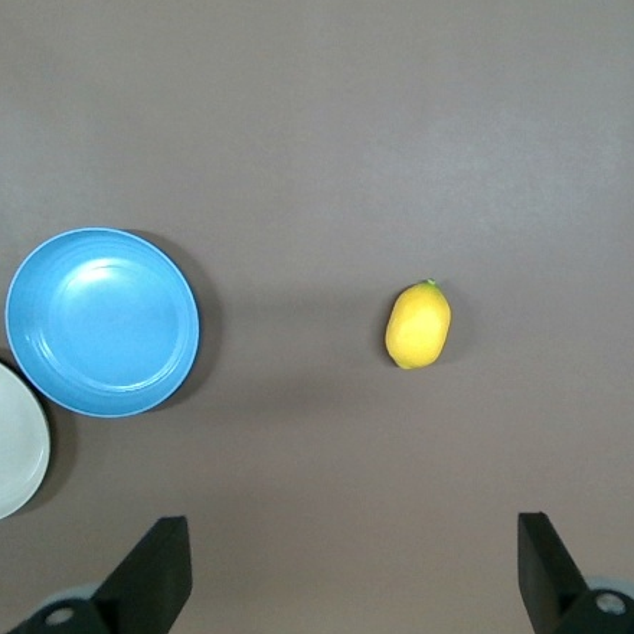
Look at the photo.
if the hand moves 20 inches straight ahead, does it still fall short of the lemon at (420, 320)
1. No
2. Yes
1. No
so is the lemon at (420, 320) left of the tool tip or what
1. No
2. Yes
1. No
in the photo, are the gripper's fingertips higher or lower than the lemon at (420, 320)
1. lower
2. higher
1. lower
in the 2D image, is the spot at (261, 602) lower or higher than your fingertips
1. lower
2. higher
1. lower
